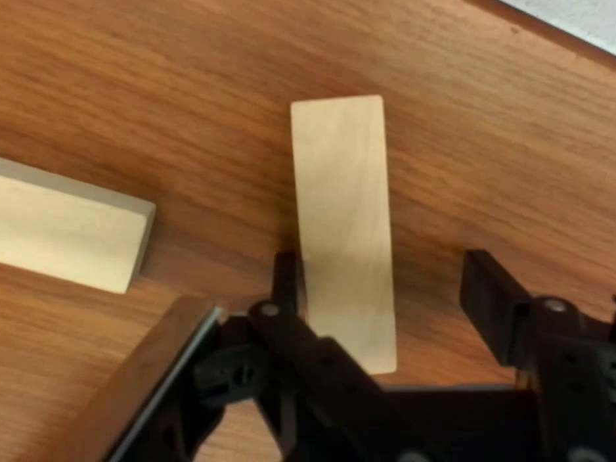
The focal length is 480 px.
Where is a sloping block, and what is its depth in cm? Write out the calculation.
Location: (23, 217)
Endpoints: (25, 269), (50, 173)
Size in pixels = sqrt((50 - 25)^2 + (269 - 173)^2) = 99 px
Real size ≈ 3.1 cm
Distance = focal length * real size / size in pixels = 480 * 3.1 / 99 = 15.0 cm
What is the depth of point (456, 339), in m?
0.18
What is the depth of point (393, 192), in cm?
16.5
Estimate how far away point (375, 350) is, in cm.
15.9
